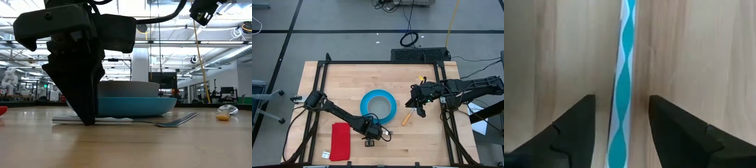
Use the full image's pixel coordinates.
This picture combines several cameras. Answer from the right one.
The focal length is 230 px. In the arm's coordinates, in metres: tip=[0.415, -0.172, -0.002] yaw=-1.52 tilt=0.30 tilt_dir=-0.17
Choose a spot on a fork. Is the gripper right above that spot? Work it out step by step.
Fork: pixel (623, 79)
Where the gripper would land: (623, 107)
Error right in the image ~ 0.000 m
Error up in the image ~ 0.014 m
Image right, in the arm's axes = (cos(yaw), sin(yaw)) = (cos(-1.52), sin(-1.52)) = (0.051, -0.999)
Image up, in the arm's axes = (-sin(yaw), cos(yaw)) = (0.999, 0.051)
Move = error right * image right + error up * image up = 0.000 * (0.051, -0.999) + 0.014 * (0.999, 0.051) = (0.014, 0.001) m
Target = tip + move = (0.415, -0.172) + (0.014, 0.001) = (0.429, -0.171) m
Length of the move = sqrt(0.014**2 + 0.001**2) = 0.014 m
Lined up (within 0.02 m)? 0.014 < 0.02, so yes
